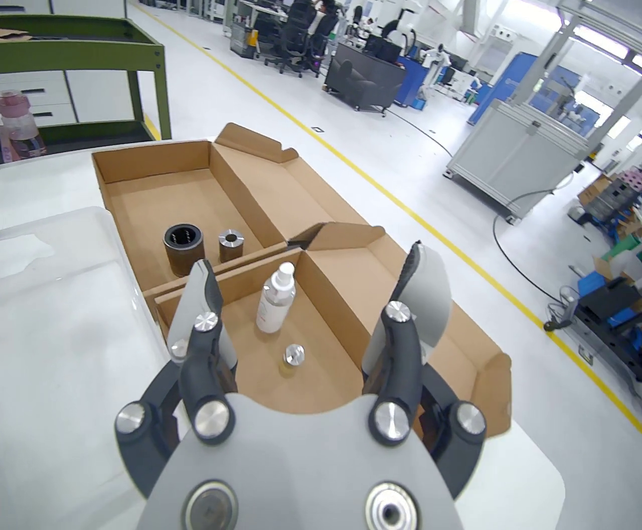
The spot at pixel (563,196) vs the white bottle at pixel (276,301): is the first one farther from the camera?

yep

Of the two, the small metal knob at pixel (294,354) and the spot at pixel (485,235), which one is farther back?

the spot at pixel (485,235)

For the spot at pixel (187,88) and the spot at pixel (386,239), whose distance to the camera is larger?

the spot at pixel (187,88)

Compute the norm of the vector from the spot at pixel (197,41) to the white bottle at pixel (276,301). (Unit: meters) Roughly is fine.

4.9 metres

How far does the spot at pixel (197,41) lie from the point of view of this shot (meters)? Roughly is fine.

3.4 metres

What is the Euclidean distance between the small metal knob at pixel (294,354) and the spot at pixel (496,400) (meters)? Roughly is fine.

0.3 metres

